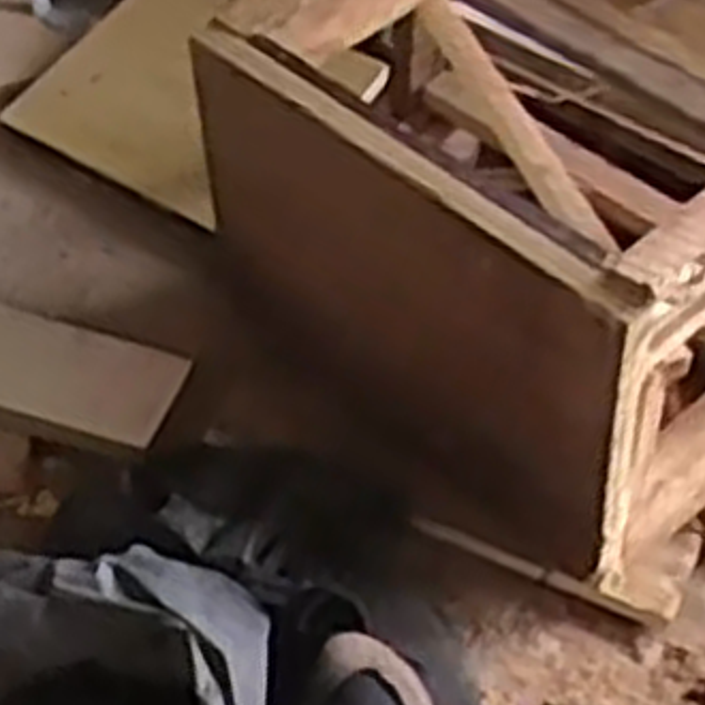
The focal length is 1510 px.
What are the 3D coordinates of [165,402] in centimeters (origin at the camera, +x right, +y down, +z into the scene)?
(-11.6, 3.1, 93.5)

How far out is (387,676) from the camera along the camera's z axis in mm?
755

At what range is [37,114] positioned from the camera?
3.661ft

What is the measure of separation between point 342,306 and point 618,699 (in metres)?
0.267

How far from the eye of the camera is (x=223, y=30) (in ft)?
2.810

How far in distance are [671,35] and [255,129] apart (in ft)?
1.578

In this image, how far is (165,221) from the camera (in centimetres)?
106.6

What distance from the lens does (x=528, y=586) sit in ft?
2.932

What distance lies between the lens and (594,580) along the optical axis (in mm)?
871

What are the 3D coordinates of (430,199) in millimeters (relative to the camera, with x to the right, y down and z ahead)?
(38, -77, 771)

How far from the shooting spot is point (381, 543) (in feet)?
2.855

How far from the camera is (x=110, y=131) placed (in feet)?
3.739

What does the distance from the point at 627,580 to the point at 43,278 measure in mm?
435

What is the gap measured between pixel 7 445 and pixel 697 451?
40.0 centimetres

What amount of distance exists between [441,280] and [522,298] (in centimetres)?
5.7

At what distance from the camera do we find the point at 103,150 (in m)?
1.142

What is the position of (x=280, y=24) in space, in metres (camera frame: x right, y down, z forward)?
(-0.041, -0.186, 0.861)

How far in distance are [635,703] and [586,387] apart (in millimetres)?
207
